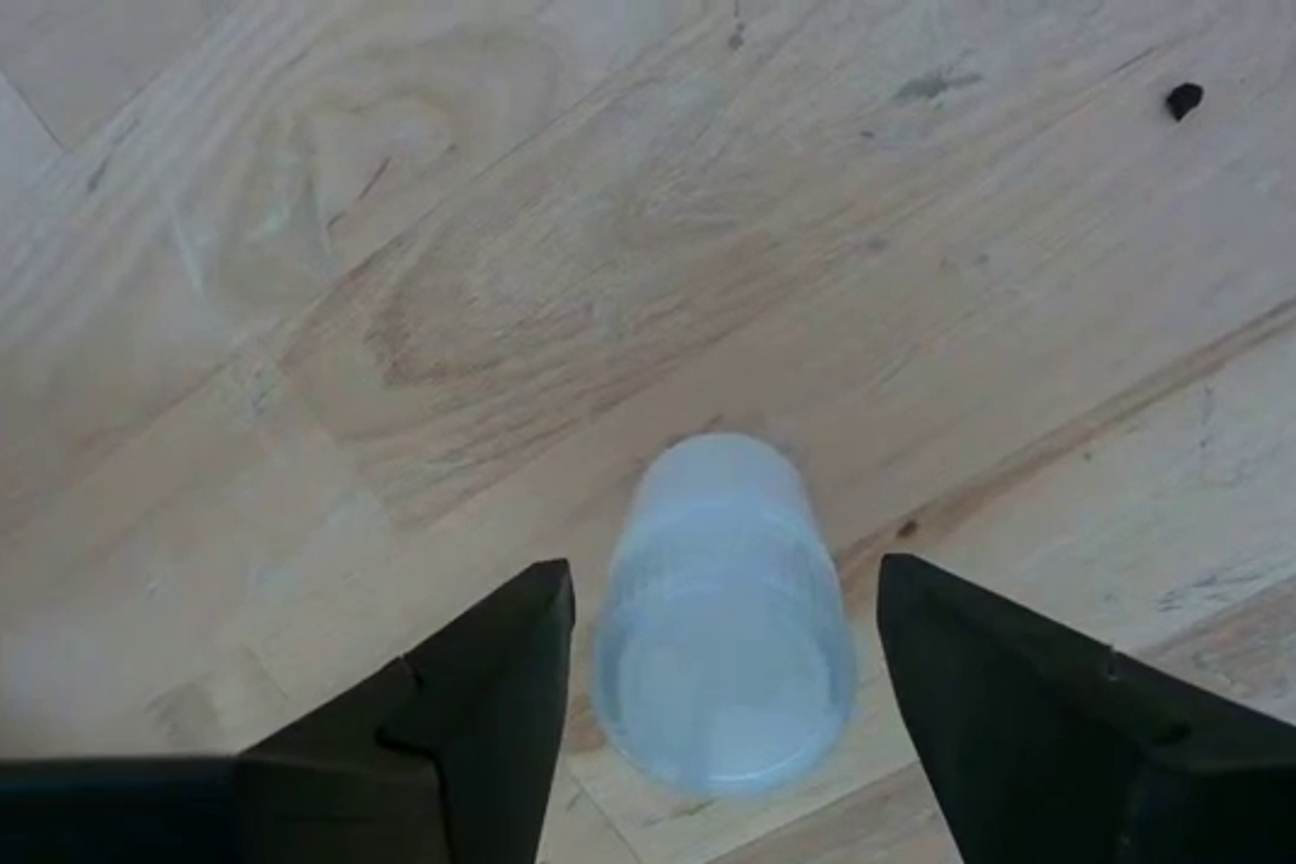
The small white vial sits 9.8cm from the camera.
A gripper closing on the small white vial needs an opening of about 3.2cm.
